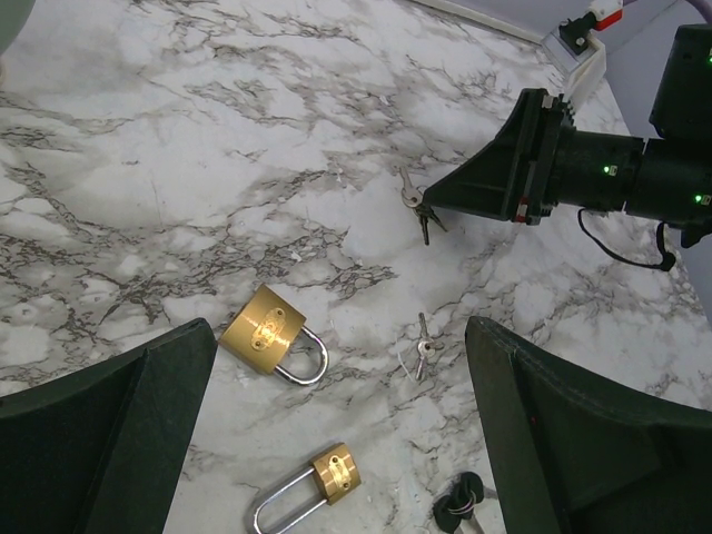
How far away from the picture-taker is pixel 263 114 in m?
0.356

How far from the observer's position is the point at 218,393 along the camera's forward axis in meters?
0.272

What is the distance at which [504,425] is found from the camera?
4.45 inches

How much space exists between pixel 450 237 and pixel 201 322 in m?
0.317

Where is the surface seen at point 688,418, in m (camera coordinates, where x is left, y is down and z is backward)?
(-0.047, 0.021, -0.062)

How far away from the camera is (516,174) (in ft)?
1.085

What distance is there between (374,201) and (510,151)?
0.119 m

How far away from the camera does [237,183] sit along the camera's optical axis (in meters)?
0.324

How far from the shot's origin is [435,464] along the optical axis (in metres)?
0.335

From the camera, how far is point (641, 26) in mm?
726

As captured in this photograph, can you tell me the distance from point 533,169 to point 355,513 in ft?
0.900

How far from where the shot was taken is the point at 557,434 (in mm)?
83

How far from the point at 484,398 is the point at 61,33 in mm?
352

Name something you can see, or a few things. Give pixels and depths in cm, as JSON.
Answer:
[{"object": "large brass padlock", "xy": [265, 332], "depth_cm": 28.2}, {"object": "small brass padlock", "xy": [334, 473], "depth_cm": 28.0}, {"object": "lone thin key", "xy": [423, 347], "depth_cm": 36.0}]

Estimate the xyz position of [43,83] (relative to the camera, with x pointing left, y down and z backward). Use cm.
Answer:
(20.3, -12.1, -27.7)

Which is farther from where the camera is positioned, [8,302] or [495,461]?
[8,302]

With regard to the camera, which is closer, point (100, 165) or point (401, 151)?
point (100, 165)

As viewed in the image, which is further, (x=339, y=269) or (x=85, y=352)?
(x=339, y=269)
